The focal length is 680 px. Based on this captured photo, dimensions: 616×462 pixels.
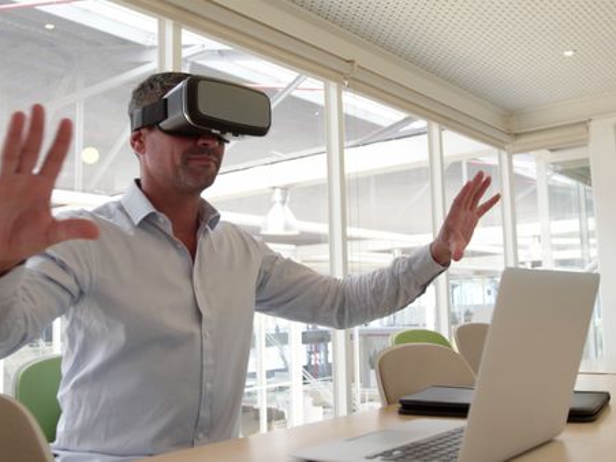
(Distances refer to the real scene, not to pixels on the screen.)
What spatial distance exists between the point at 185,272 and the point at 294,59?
2377 millimetres

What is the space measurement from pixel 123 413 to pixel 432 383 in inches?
30.2

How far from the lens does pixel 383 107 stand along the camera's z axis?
4.54 m

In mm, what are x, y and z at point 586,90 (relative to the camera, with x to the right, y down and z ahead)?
(2146, -1079, 5303)

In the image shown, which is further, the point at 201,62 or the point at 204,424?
the point at 201,62

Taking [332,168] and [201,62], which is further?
[332,168]

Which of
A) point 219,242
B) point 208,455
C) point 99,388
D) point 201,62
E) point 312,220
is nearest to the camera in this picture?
point 208,455

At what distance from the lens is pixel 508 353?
2.63 ft

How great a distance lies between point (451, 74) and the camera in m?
4.81

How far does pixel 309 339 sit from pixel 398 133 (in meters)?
1.66

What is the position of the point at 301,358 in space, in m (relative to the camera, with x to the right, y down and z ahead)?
(-0.04, 0.71, 3.80)

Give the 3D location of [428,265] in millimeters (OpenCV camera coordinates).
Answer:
(283, 82, 1613)

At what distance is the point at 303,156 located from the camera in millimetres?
3938

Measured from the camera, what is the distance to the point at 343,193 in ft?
13.1

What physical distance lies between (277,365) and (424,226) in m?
1.77

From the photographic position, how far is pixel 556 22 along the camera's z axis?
3.94 metres

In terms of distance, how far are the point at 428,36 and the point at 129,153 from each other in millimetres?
2101

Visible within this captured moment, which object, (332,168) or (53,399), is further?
(332,168)

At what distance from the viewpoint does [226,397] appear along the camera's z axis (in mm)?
1509

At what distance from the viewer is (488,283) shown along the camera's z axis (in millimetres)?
5451

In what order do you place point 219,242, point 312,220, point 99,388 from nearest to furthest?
point 99,388 → point 219,242 → point 312,220

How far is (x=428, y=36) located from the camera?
13.5 feet

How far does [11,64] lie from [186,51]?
2.88 ft
